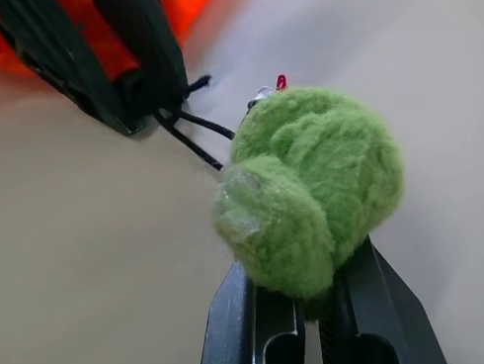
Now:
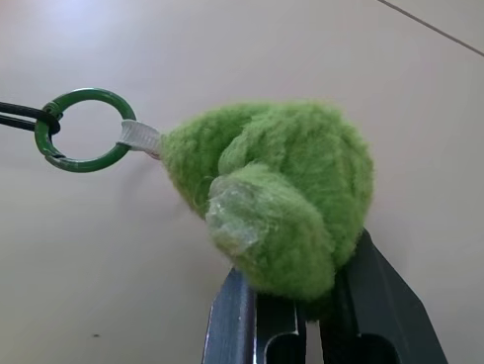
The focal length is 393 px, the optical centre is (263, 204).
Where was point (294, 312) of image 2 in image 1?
on the gripper
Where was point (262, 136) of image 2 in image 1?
moved
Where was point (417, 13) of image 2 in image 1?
out of view
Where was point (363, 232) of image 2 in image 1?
on the gripper
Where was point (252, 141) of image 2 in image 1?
moved
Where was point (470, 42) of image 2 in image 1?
out of view
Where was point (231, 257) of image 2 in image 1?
on the gripper
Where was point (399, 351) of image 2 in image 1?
on the gripper
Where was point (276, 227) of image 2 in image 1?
moved
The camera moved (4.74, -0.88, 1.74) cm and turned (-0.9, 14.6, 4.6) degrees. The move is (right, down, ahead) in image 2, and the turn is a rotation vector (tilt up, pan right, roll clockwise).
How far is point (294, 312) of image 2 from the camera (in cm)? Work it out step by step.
Same point in image 1: it moves with the camera, so can't triangulate
Estimated depth ≈ 6.4 cm
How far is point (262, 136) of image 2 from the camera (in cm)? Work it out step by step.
Same point in image 1: it moved, so can't triangulate
Estimated depth ≈ 7.4 cm
